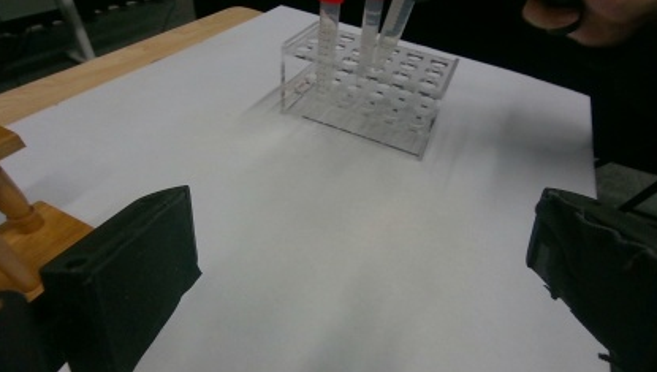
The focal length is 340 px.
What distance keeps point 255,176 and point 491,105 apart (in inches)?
12.06

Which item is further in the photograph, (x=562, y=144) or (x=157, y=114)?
(x=562, y=144)

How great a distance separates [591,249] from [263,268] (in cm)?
19.6

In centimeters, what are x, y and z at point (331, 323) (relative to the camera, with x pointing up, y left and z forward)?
(-8.4, -0.2, 21.0)

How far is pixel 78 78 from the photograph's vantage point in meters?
0.415

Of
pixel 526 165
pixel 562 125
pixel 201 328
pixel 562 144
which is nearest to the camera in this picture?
pixel 201 328

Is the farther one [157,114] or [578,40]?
[157,114]

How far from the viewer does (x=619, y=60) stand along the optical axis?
0.281 m

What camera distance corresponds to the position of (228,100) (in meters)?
0.376

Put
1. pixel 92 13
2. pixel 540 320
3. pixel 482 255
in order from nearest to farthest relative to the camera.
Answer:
pixel 540 320 < pixel 482 255 < pixel 92 13

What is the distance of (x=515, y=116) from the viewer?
408mm

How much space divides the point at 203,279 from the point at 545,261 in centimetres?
19.9

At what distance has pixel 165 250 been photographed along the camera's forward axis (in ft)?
0.249

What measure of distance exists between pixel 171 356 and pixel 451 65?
0.322 meters

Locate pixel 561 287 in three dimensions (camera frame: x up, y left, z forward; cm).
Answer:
(-2.3, -5.3, 7.7)

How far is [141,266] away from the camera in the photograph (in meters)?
0.068

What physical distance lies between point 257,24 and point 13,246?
1.445 ft

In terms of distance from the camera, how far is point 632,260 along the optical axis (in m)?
0.060

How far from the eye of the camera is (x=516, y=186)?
317 millimetres

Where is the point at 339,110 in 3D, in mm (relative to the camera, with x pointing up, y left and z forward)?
(75, -11, 342)

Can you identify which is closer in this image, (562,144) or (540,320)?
(540,320)

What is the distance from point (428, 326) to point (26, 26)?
228.4 centimetres

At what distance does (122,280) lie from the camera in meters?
0.063
